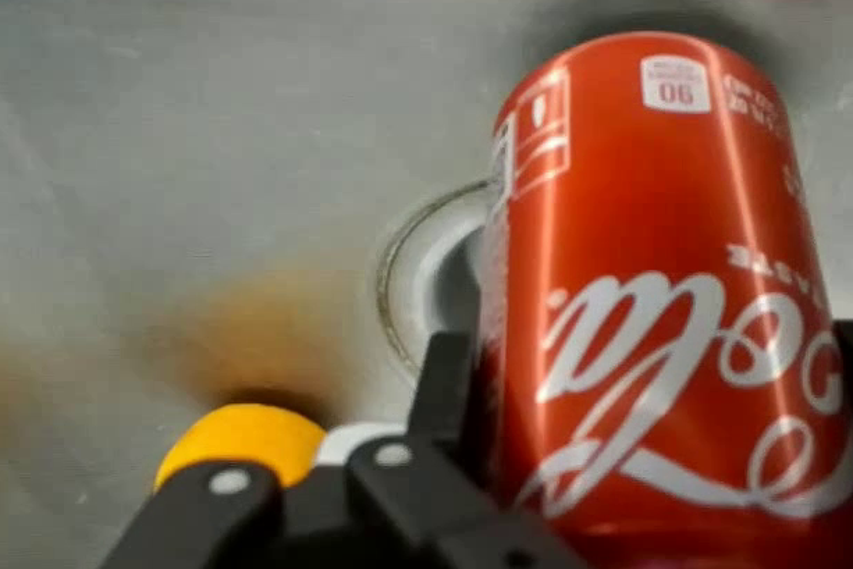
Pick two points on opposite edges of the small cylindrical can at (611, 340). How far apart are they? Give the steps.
Physical span ≈ 5.1 cm
Edges: (481, 367), (825, 297)
Span in the image = √((825 - 481)² + (367 - 297)²) = 351 px
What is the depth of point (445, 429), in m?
0.13
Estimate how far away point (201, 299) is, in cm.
27.7
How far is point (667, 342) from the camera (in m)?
0.13
